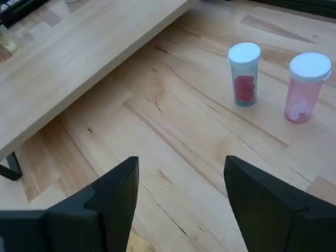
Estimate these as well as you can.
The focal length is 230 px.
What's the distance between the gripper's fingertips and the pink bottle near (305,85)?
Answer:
Estimated at 0.128 metres.
